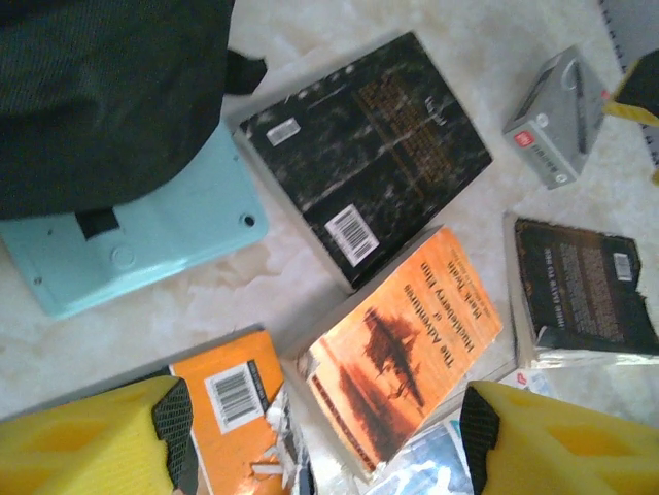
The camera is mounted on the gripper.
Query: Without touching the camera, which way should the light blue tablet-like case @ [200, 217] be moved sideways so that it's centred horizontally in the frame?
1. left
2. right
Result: 2
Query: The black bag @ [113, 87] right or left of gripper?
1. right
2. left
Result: 2
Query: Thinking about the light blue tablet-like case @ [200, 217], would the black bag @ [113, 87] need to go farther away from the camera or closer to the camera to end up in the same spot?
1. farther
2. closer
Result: 1
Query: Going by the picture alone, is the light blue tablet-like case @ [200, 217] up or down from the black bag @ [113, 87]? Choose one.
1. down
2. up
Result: 1
